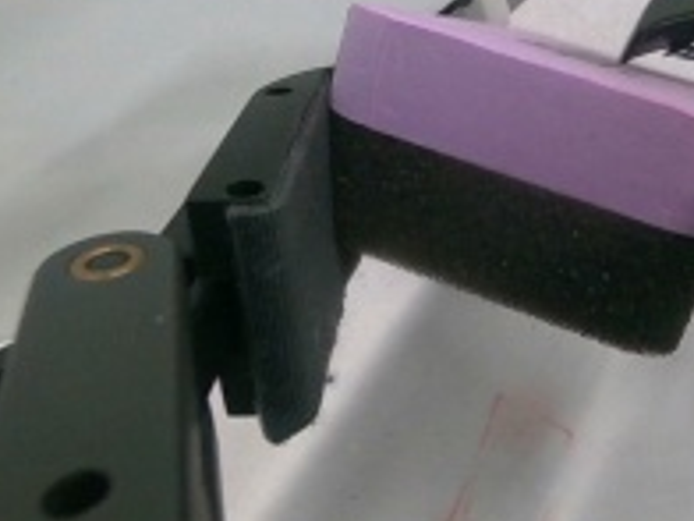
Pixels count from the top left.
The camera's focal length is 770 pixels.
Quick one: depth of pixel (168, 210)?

17.4cm, roughly.

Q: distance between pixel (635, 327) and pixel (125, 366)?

Roughly 6.4cm.

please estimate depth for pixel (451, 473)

Its depth is about 19.5cm.

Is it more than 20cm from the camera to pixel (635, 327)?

no

